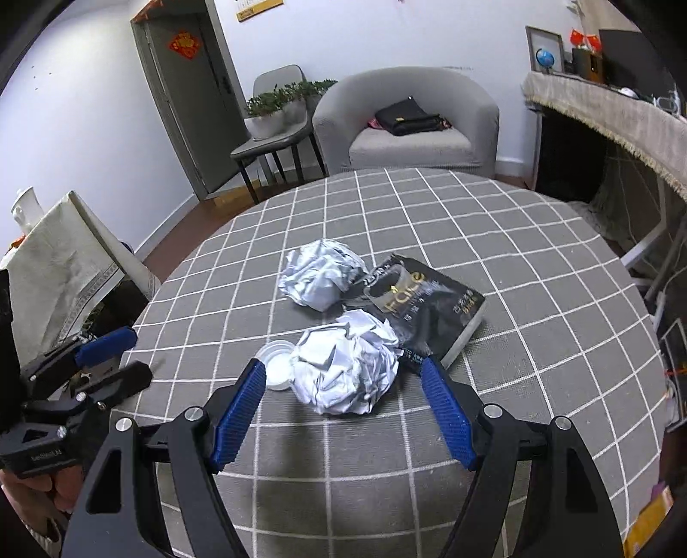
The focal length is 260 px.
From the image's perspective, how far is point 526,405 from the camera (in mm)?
105

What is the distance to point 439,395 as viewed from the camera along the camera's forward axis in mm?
92

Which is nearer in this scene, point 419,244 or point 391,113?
point 419,244

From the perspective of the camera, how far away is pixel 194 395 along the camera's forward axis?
6.08 inches

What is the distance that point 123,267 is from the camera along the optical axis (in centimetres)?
51.5

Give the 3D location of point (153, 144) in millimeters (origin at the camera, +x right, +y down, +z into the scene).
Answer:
(-1551, -1191, 1499)

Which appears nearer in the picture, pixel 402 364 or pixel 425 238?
pixel 402 364

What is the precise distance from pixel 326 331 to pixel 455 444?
8.1 centimetres

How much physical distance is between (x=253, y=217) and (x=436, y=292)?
25.5cm

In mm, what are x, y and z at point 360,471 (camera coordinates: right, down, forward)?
(9, 89, 107)

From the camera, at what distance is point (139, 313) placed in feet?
2.18

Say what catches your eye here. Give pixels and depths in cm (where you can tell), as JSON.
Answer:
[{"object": "grey armchair", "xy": [406, 125], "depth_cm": 93.5}, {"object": "plant", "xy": [275, 125], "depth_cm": 116.4}, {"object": "cloth-covered side table", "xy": [60, 258]}, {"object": "round checked table", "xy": [537, 266], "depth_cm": 16.6}, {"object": "white lid", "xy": [277, 365], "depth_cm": 15.9}, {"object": "black packet", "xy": [425, 301], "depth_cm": 14.0}]

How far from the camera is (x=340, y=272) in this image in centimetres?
16.3

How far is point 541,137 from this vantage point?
0.86 meters

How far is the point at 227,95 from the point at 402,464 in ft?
10.19

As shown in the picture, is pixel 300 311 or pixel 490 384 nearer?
pixel 490 384

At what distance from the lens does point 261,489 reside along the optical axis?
10.6 cm

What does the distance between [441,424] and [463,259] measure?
0.14 metres
